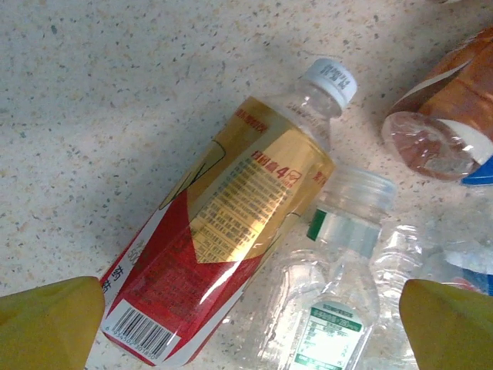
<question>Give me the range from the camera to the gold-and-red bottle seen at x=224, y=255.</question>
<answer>That's 14.3 centimeters.</answer>
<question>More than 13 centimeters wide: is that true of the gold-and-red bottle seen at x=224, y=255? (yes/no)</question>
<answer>No.</answer>
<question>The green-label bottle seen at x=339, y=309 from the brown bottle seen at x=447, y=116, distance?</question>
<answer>11.5 centimeters or so.</answer>
